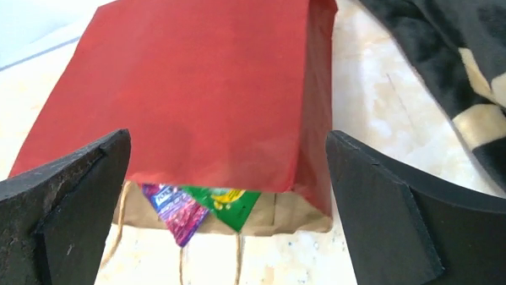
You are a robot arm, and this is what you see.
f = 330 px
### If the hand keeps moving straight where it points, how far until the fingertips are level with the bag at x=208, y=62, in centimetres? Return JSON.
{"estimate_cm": 13.2}

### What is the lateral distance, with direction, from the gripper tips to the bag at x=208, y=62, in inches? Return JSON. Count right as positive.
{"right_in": -0.8}

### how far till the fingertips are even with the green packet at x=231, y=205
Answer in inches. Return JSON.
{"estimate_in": 1.4}

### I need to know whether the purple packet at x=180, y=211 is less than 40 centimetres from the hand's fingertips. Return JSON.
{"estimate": true}

